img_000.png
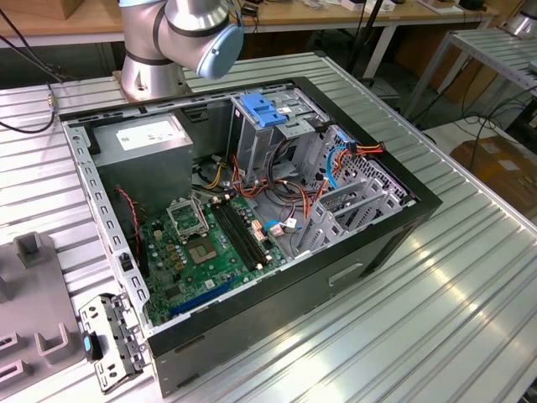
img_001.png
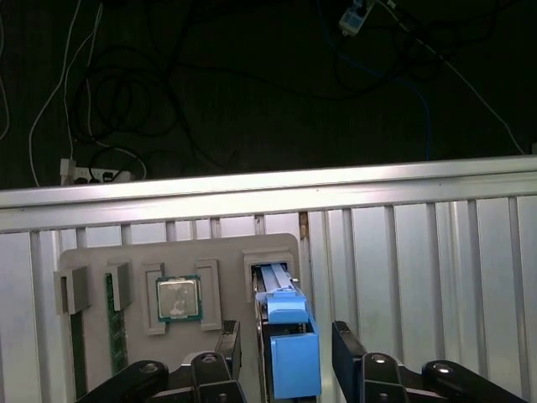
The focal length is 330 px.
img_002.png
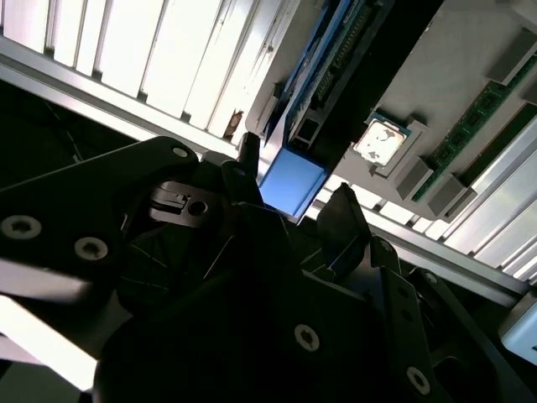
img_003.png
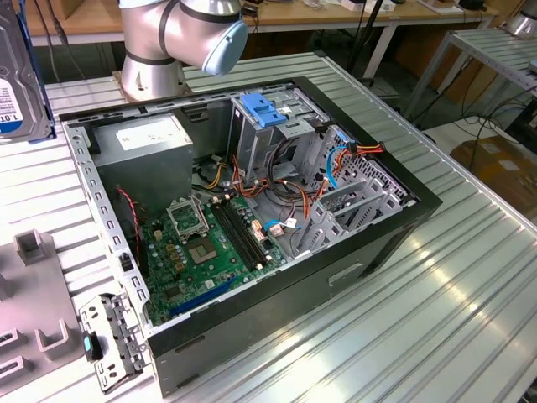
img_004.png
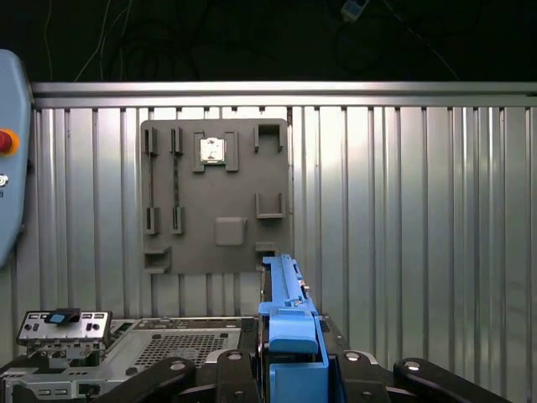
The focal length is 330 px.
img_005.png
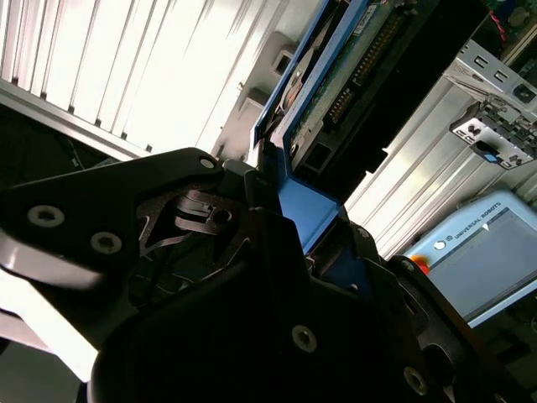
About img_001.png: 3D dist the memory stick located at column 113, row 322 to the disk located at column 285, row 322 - 18.3 cm
